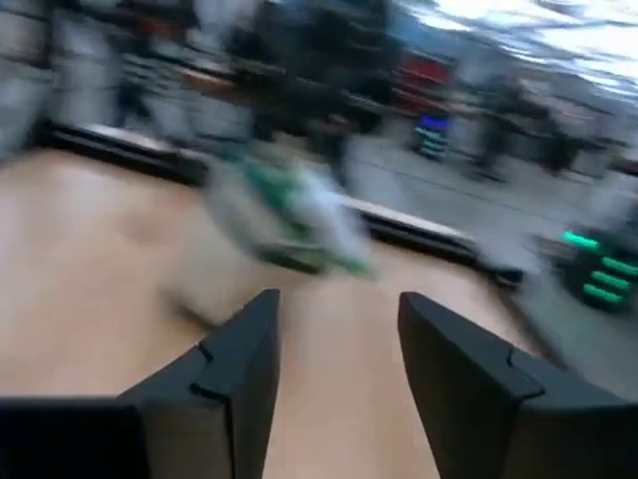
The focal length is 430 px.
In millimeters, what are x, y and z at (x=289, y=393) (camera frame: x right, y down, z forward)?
(-24, 121, 340)

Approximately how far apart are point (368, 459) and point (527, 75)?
4.271m

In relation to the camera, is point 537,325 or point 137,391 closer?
point 137,391

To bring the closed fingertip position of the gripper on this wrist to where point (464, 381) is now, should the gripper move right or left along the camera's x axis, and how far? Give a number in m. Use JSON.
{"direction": "right", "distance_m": 0.017}

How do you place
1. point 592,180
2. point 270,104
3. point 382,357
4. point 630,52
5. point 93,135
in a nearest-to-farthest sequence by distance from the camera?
point 382,357 → point 270,104 → point 93,135 → point 630,52 → point 592,180

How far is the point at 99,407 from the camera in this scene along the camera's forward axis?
35mm

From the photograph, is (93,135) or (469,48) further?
(469,48)

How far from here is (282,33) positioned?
1.461ft

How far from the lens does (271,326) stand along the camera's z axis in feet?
0.287

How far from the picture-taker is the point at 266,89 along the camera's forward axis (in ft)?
1.501

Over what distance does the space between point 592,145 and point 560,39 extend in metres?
0.953

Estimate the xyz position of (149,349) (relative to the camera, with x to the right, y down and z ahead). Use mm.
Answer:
(-132, 86, 332)

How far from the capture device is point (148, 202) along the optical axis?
0.561 metres

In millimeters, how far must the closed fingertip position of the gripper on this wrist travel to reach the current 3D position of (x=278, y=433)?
228

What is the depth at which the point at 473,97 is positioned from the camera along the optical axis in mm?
4023

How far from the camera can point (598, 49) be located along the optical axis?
3.588m

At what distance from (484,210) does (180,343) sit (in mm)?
3770

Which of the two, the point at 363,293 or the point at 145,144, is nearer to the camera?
the point at 363,293

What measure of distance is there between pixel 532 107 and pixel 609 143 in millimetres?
702

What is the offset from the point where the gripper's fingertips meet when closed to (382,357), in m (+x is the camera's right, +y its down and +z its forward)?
(0.054, 0.095, 0.311)

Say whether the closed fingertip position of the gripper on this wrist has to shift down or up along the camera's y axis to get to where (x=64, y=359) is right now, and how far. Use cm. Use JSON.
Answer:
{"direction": "down", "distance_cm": 6.6}

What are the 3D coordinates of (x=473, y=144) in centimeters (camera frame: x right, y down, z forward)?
(148.0, -91.1, 418.2)

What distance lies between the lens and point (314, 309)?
0.461 metres

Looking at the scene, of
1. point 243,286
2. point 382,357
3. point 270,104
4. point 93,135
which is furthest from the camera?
point 93,135

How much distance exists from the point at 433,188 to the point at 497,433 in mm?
3980

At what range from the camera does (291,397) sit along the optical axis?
0.336m

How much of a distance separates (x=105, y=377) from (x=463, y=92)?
4.266 m
